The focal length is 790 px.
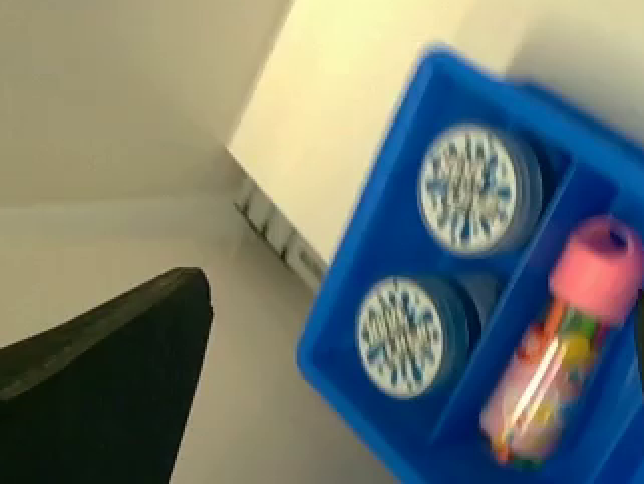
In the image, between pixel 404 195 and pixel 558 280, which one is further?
pixel 404 195

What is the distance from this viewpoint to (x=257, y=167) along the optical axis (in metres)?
0.611

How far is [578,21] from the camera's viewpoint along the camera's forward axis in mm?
409

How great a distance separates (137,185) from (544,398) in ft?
1.185

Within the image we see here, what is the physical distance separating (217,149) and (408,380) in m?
0.303

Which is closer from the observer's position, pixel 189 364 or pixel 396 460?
pixel 189 364

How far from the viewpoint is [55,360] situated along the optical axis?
0.107 m

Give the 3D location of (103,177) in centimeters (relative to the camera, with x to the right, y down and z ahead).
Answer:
(-15.3, -4.6, 59.2)

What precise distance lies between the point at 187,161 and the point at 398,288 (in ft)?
0.913

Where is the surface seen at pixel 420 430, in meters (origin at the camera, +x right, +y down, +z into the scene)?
(0.052, 0.099, 0.414)

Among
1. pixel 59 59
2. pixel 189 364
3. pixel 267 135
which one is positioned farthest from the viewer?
pixel 267 135

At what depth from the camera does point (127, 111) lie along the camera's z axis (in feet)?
1.863

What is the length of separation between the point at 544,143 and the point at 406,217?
87 mm

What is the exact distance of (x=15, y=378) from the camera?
101mm

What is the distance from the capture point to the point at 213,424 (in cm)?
47.0

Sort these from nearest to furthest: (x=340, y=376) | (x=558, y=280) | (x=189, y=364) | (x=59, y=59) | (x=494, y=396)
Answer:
(x=189, y=364), (x=558, y=280), (x=494, y=396), (x=340, y=376), (x=59, y=59)

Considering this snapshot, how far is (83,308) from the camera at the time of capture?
50.9 centimetres

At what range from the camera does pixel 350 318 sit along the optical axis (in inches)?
17.47

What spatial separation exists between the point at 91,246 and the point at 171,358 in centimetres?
44.1

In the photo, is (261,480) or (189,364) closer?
(189,364)

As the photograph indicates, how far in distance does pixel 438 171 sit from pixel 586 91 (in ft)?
0.322

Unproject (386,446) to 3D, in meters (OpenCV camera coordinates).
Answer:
(0.033, 0.103, 0.403)

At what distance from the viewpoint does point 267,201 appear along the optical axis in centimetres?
63.1
